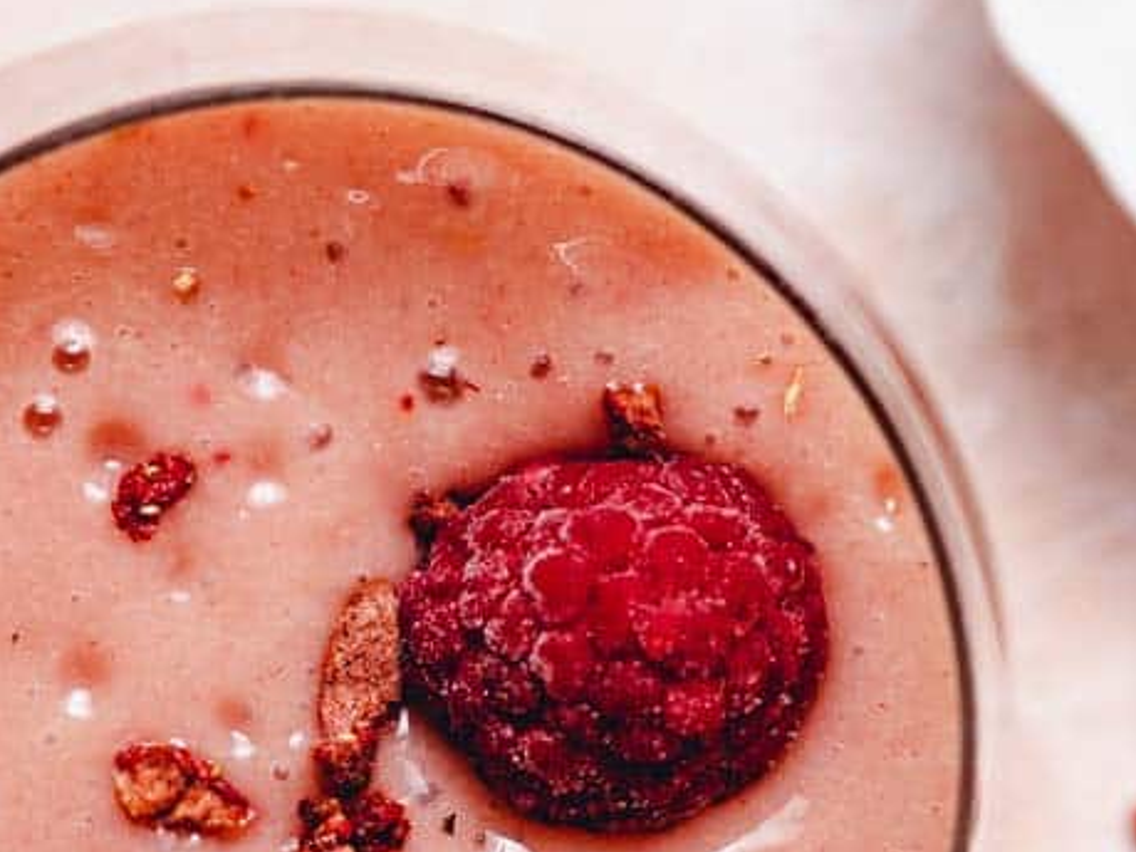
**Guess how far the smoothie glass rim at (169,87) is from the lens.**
13.0 inches

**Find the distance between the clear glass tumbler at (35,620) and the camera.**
12.7 inches

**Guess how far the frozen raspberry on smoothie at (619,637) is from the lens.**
12.3 inches

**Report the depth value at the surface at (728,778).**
12.7 inches

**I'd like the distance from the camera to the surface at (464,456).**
12.8 inches

